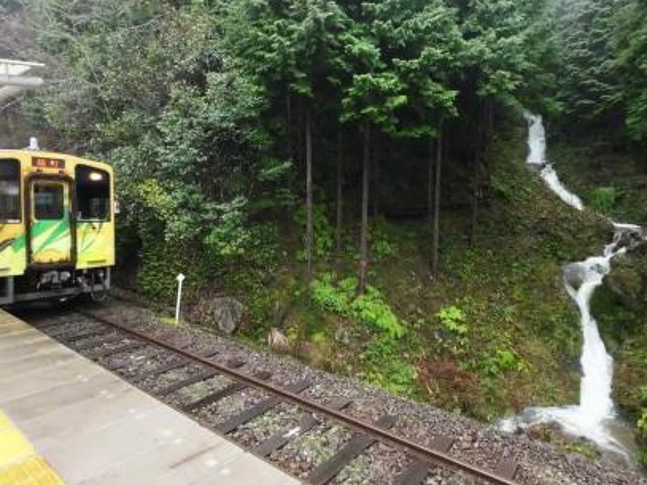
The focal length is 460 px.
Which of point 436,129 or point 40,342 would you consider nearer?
point 40,342

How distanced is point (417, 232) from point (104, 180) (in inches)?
360

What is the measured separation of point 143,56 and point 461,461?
14492mm

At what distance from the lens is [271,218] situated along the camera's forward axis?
43.8 feet

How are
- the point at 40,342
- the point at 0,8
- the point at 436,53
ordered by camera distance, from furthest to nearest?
the point at 0,8 → the point at 436,53 → the point at 40,342

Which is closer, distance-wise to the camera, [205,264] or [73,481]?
[73,481]

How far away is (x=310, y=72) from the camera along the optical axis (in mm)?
10923

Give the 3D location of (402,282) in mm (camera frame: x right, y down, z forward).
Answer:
(2277, 1119, 13040)

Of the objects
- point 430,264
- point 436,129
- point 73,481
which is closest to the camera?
point 73,481

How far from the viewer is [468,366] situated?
11.3 meters

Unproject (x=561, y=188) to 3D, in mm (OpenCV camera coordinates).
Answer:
(12112, -2743, 22689)

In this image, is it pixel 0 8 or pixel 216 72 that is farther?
pixel 0 8

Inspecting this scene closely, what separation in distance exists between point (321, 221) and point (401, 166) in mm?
3911

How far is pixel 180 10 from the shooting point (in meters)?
15.3

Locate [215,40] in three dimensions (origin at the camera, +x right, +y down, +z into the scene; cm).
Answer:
(-305, -575, 1322)

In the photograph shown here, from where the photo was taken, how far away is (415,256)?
14.0 metres

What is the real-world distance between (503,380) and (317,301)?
488 centimetres

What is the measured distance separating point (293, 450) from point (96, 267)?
7.29m

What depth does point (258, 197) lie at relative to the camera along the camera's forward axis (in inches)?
512

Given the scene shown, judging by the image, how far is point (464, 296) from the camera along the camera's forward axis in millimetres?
13329

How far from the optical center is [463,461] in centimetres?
451

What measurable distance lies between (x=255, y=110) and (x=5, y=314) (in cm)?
668

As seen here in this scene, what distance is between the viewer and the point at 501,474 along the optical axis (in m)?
4.41
